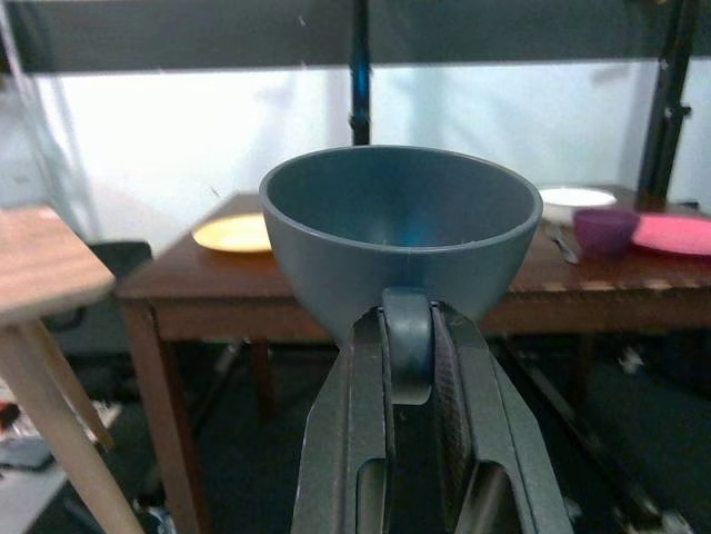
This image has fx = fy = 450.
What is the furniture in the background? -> A dark brown wooden table
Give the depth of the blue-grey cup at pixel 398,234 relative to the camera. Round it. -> 20 cm
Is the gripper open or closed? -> Closed on a handle
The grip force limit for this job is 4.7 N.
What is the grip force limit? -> The grip force limit is 4.7 N.
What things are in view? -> Cups, plates, a bowl, a utensil, a table and a stool
